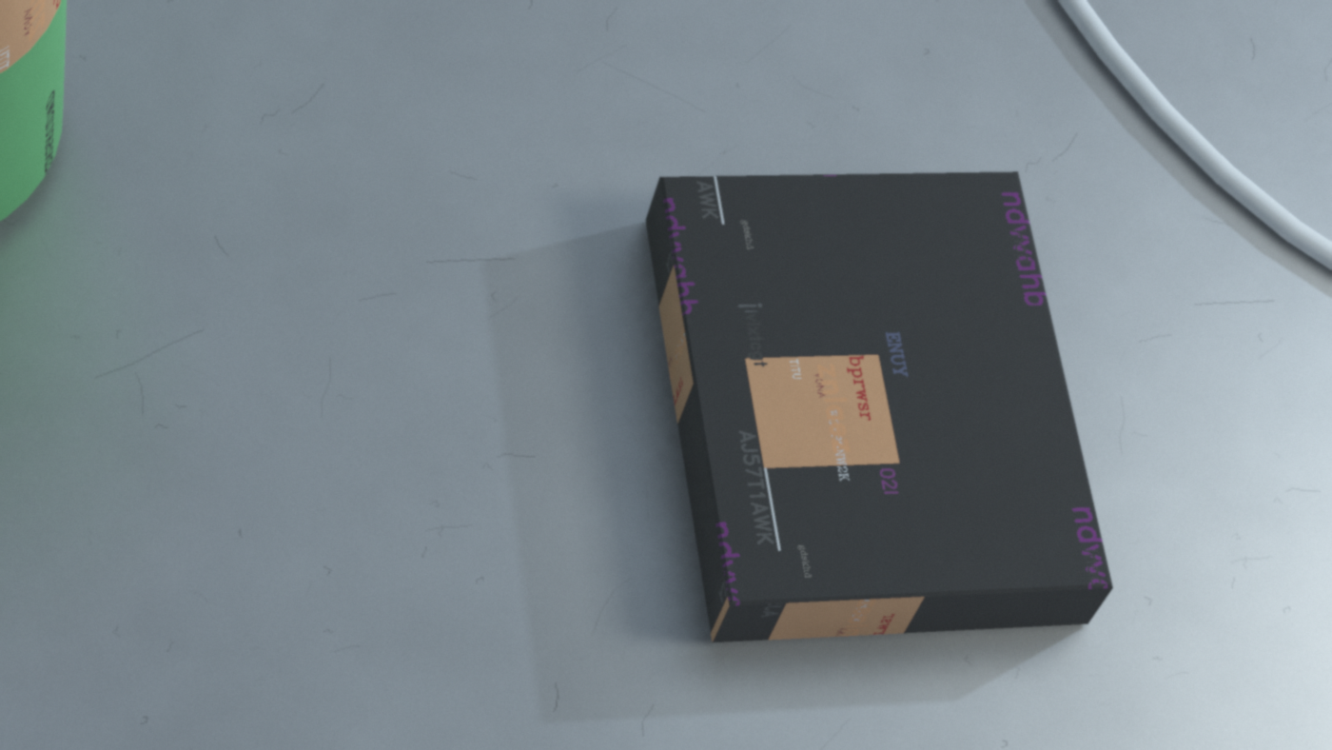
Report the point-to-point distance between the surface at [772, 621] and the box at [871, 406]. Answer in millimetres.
61 mm
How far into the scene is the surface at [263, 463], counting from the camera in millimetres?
745 mm
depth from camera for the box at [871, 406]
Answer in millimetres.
758 mm
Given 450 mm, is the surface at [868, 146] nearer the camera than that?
no
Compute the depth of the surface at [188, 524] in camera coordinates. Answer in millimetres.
733 mm
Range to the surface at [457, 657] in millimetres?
729 mm
